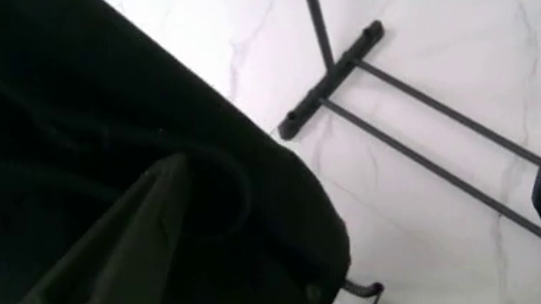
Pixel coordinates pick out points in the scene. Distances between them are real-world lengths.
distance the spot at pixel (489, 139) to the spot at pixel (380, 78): 315 mm
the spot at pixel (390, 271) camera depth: 968 mm
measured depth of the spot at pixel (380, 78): 1185 mm
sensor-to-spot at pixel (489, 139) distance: 1032 mm
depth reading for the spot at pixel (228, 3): 1454 mm
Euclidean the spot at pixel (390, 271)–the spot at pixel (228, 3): 934 mm
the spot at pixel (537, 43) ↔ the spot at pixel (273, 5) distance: 738 mm
